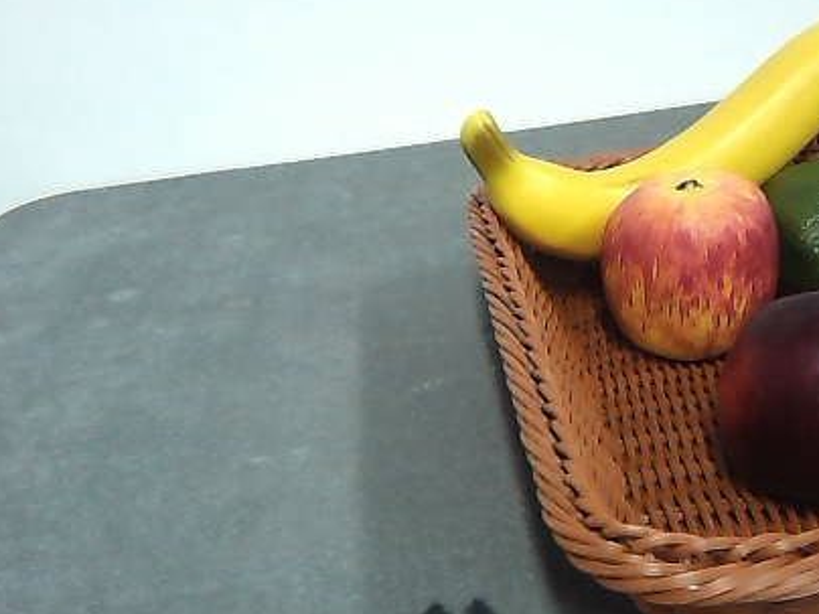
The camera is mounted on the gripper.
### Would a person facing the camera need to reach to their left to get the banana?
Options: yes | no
yes

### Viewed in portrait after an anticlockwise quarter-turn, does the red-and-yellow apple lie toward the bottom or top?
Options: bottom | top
top

